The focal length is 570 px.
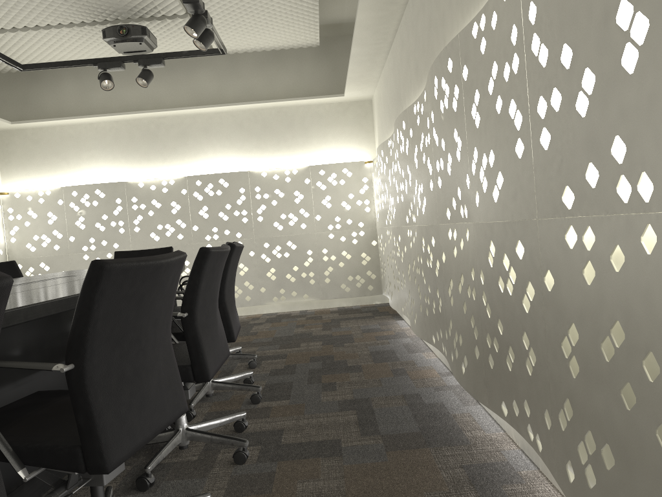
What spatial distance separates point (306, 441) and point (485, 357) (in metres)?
0.73

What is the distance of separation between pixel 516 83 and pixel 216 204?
4.36 m

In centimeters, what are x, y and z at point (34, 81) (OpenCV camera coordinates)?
(-290, -164, 561)

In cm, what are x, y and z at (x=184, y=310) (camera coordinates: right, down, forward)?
(-48, 20, 188)

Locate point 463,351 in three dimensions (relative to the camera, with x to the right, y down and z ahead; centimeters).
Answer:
(52, 41, 226)

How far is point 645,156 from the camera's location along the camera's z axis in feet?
3.06

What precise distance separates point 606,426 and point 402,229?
8.88 ft

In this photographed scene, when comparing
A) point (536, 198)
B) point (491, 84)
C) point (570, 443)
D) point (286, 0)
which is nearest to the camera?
point (570, 443)

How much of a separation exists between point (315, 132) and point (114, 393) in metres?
4.66

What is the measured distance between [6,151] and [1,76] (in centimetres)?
72

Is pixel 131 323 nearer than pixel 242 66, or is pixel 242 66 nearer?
pixel 131 323

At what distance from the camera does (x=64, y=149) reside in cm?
564

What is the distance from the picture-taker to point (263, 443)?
7.04 feet

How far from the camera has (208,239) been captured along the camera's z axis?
568cm

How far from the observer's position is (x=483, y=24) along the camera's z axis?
1911 millimetres

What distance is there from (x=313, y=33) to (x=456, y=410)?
3.74 metres

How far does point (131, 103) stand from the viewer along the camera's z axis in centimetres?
563

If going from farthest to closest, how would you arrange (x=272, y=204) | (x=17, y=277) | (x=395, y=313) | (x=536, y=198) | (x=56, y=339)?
(x=272, y=204) > (x=395, y=313) > (x=17, y=277) > (x=56, y=339) > (x=536, y=198)

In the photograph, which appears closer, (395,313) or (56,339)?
(56,339)

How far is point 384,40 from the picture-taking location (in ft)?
12.7

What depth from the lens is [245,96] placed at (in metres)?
5.64

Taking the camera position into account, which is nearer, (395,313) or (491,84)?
(491,84)

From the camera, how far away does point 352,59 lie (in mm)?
4252
